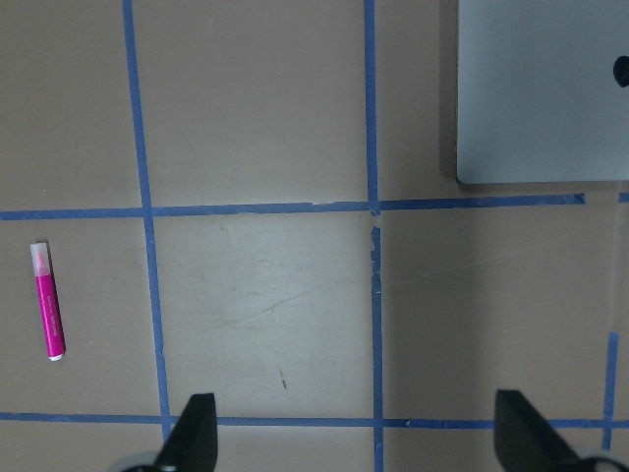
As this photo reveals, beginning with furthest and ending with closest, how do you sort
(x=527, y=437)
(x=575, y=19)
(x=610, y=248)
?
(x=610, y=248), (x=575, y=19), (x=527, y=437)

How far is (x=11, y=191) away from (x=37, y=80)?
0.402ft

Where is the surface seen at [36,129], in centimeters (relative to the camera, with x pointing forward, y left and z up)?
(48.0, 29.6, 11.5)

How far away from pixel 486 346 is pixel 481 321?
28mm

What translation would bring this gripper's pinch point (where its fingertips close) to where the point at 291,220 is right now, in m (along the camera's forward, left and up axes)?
(0.312, 0.039, 0.075)

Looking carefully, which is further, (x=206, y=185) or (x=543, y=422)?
(x=206, y=185)

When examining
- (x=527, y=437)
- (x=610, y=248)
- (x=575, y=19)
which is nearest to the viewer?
(x=527, y=437)

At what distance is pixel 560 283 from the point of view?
18.11 inches

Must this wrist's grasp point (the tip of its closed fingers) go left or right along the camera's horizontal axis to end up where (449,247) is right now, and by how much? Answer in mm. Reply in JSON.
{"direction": "right", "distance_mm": 122}

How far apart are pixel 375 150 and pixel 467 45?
0.416ft

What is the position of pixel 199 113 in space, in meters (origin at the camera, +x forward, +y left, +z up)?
(0.463, 0.120, 0.126)

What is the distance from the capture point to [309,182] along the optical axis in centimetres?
46.5

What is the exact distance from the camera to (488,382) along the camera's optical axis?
1.582ft

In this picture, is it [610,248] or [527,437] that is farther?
[610,248]

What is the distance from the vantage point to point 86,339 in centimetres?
51.3

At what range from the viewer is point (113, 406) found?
1.717 feet

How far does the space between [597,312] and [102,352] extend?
53.1cm

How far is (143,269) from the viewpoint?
1.622 feet

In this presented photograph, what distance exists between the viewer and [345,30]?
0.44m

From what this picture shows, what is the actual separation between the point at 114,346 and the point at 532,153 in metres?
0.48

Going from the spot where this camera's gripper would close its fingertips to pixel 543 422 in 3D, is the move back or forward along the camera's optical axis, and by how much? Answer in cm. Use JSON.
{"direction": "back", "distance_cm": 3.8}

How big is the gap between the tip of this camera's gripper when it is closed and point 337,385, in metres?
0.35

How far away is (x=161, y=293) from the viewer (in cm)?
49.7

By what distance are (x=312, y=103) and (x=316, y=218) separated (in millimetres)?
115

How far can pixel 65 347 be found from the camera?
0.52m

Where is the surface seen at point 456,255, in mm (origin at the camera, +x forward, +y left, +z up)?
(464, -142, -18)
